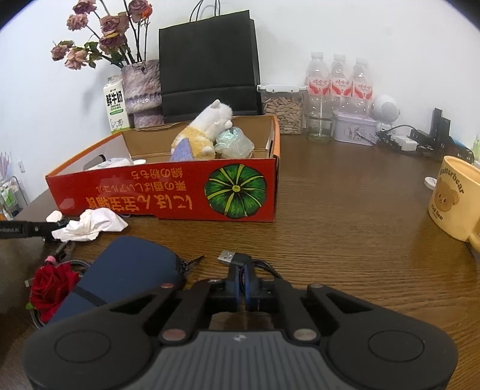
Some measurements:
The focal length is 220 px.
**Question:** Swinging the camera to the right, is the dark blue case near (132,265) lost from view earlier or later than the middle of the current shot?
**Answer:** Earlier

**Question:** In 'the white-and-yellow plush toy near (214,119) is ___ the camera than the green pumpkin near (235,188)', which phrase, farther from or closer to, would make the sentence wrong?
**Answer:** Closer to

